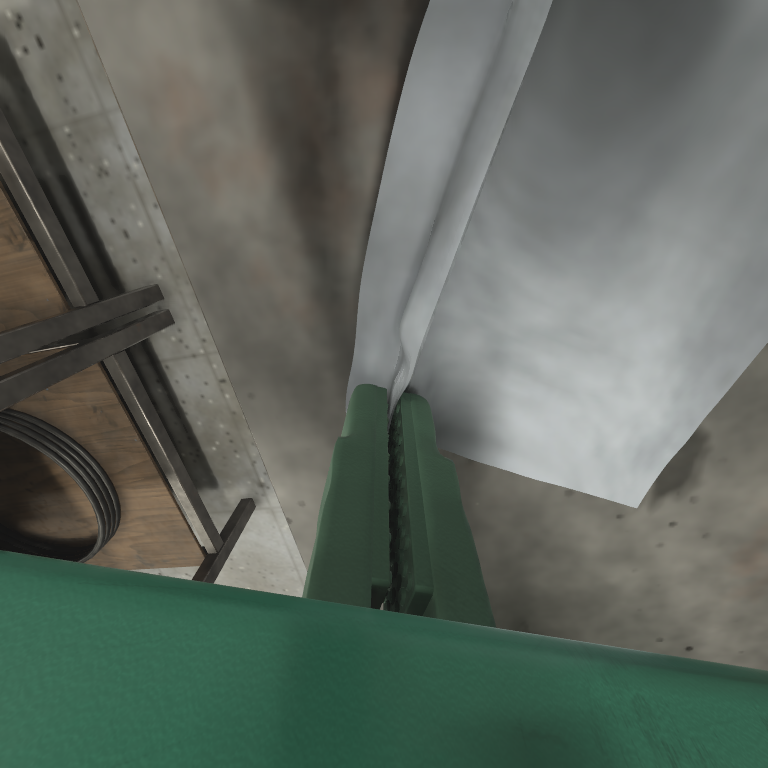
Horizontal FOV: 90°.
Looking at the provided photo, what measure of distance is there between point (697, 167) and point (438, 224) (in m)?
0.08

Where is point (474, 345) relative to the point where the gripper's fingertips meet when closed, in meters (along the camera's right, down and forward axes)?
(0.034, -0.017, -0.003)

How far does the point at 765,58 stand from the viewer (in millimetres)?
101

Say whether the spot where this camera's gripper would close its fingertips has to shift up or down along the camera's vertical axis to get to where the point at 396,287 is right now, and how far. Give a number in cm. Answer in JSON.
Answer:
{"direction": "up", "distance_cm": 3.2}

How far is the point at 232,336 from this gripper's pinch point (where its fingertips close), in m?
0.07

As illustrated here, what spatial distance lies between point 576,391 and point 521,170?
3.19 inches

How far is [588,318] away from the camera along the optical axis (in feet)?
0.44

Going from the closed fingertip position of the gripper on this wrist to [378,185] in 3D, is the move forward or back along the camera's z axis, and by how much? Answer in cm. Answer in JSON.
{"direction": "back", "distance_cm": 2.2}

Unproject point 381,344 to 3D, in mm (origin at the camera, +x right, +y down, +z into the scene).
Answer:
(-1, -13, 124)

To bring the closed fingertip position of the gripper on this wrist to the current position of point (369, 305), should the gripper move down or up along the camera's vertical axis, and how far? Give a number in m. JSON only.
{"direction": "up", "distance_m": 0.028}

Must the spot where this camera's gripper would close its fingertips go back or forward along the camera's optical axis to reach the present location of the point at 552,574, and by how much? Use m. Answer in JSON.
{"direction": "forward", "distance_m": 0.046}

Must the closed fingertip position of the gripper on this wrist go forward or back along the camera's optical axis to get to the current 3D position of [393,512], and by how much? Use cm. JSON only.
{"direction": "back", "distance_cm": 5.4}

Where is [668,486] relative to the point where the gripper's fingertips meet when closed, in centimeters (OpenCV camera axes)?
(12.1, 4.1, 1.7)

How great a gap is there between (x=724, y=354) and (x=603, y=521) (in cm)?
8.6

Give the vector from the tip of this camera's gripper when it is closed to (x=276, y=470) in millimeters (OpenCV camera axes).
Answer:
(-51, 38, 35)

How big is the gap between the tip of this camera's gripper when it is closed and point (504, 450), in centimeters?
5.9

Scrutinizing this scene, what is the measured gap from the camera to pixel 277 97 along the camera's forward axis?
11.6cm

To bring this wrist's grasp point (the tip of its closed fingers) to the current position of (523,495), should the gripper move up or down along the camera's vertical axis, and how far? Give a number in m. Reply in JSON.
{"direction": "down", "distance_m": 0.048}

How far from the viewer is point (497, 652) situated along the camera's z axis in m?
0.04

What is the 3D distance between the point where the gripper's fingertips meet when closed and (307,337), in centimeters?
3.7
